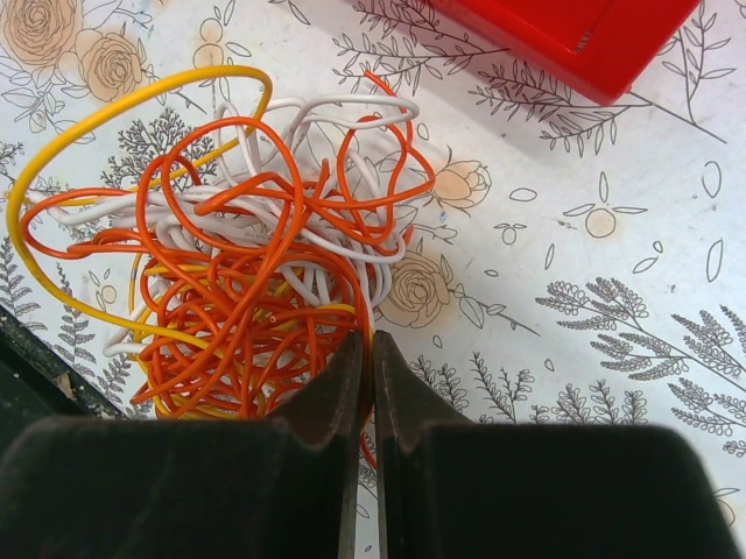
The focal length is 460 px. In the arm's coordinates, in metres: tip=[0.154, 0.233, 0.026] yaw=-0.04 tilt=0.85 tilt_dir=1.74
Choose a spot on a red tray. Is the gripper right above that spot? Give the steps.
Red tray: at (597, 43)
Spot straight below the gripper: (378, 336)
Offset right in the picture ≈ 0.062 m
Offset up in the picture ≈ 0.079 m
Picture right, in the arm's axes = (cos(yaw), sin(yaw)) = (cos(-0.04), sin(-0.04)) = (0.999, -0.040)
Picture up, in the arm's axes = (-sin(yaw), cos(yaw)) = (0.040, 0.999)
Move = offset right * picture right + offset up * picture up = 0.062 * (0.999, -0.040) + 0.079 * (0.040, 0.999) = (0.065, 0.076) m
New position = tip + move = (0.154, 0.233) + (0.065, 0.076) = (0.219, 0.309) m
Distance to move = sqrt(0.065^2 + 0.076^2) = 0.100 m
Lined up (within 0.02 m)? 0.100 >= 0.02, so no
